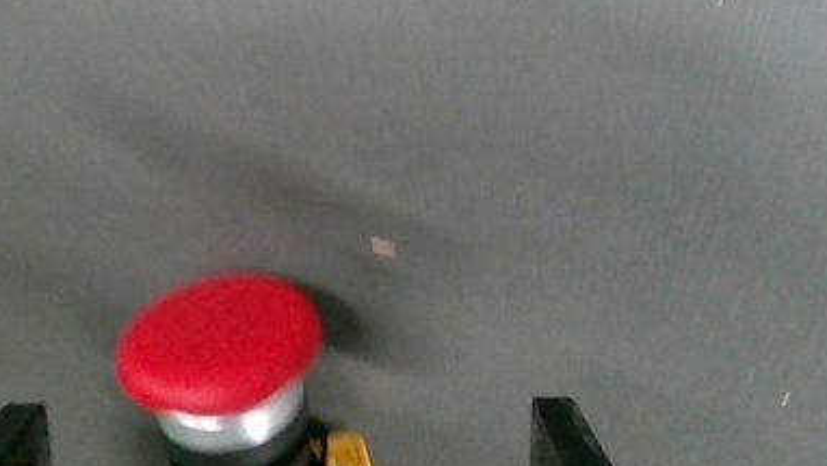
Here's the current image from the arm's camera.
The red-capped button at (217,345): how do the jaws need to move on all three axes to get there?
Answer: 1.4 cm to the left, 2.4 cm up, 0.4 cm back
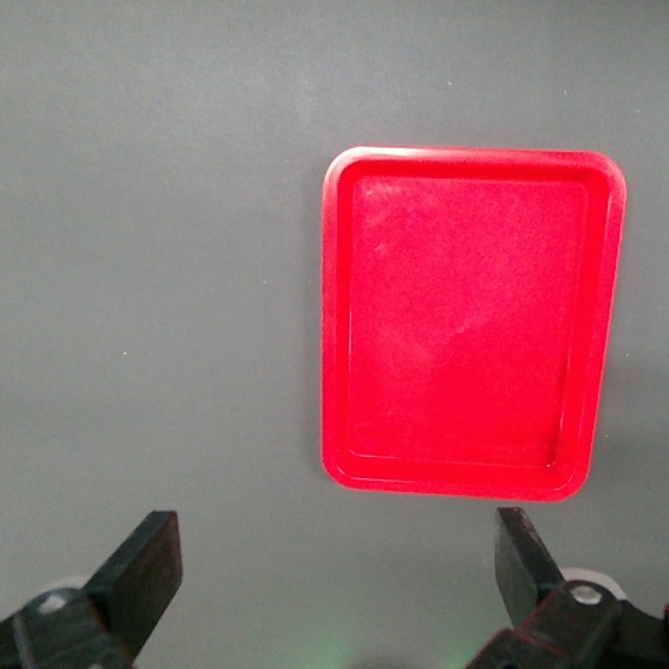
The red tray at (470,258): how do the jaws need to move on all three axes to get there?
Answer: 10.1 cm to the right, 10.9 cm up, 36.0 cm forward
